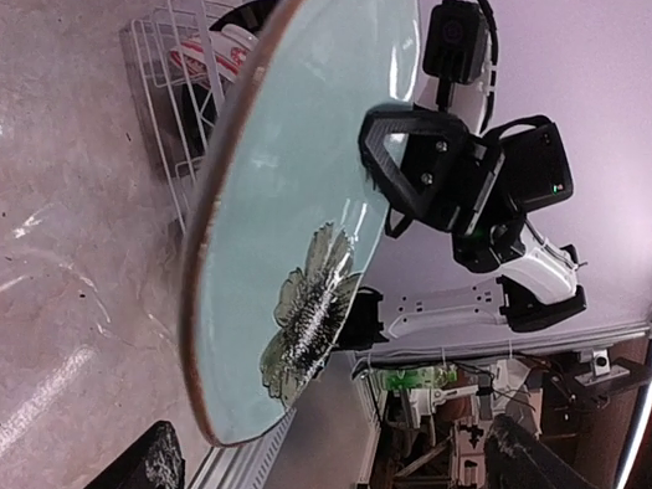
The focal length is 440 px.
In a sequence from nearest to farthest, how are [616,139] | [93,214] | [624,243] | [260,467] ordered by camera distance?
[93,214] → [260,467] → [616,139] → [624,243]

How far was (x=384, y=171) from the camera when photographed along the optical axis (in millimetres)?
218

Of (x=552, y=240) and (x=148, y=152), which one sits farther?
(x=552, y=240)

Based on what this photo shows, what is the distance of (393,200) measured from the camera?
24.3 cm

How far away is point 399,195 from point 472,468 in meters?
3.94

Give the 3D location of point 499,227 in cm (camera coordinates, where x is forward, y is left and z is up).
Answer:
(34.7, -14.5, 1.3)

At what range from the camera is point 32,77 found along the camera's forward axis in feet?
0.93

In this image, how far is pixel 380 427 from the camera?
118.8 centimetres

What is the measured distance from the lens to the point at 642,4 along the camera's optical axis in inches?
21.70

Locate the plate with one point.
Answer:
(301, 163)

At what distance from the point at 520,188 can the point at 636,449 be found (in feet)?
16.44

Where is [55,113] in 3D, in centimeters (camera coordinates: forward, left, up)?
(30.9, 22.8, 10.8)

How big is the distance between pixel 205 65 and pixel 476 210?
26.2 cm

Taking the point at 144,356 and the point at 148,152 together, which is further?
the point at 148,152

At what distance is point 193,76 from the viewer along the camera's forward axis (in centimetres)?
38.8

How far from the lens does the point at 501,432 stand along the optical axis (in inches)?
3.45

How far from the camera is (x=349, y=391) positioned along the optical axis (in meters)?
0.95

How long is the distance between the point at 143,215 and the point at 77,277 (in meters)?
0.11
